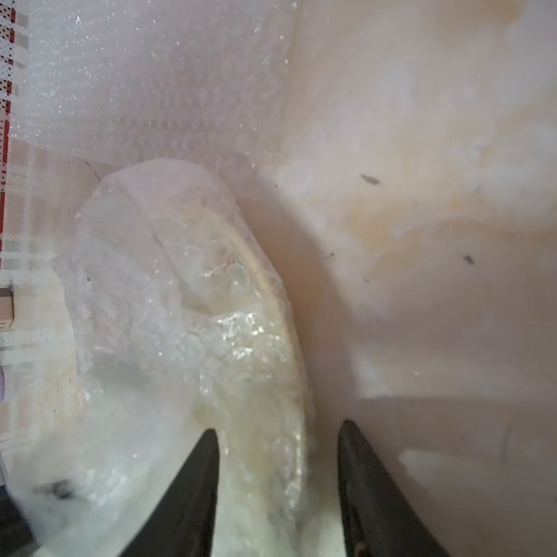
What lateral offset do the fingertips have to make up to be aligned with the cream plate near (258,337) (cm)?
left: 0.5 cm
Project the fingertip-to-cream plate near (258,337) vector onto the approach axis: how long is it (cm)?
2.6 cm
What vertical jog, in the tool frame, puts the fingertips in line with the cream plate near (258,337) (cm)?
up: 2.1 cm
